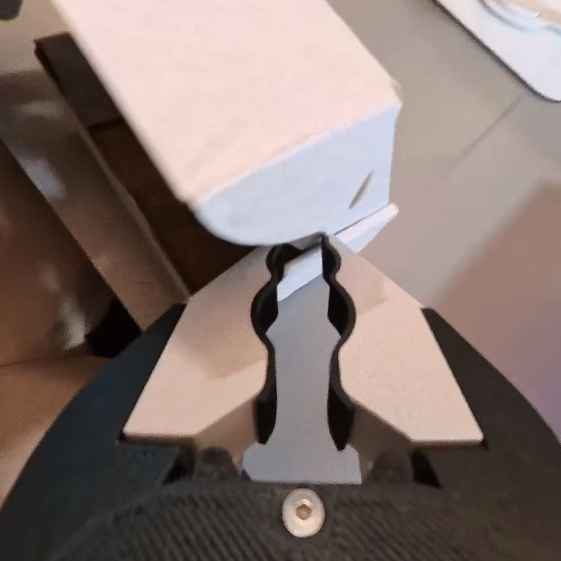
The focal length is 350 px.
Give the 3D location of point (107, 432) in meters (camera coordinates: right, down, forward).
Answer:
(-0.031, 0.027, 0.068)

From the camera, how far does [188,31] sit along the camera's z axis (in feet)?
0.26

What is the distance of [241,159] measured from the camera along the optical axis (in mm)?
71

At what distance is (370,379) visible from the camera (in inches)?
2.91

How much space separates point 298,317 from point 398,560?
0.15 meters

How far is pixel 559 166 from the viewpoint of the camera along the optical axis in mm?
275

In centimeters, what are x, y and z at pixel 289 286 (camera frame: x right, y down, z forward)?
(0.5, 0.3, 17.5)

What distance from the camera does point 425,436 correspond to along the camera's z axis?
63 millimetres

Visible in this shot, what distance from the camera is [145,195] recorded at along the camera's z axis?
0.466ft

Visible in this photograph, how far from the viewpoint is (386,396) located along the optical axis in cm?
7.0

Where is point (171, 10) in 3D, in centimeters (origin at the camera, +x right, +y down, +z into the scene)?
(-2.5, -6.2, 8.1)

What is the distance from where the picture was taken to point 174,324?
90mm

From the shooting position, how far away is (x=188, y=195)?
0.225 ft

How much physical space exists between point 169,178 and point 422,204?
21.2cm

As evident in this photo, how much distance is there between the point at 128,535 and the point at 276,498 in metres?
0.02

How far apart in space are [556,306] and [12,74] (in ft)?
1.24
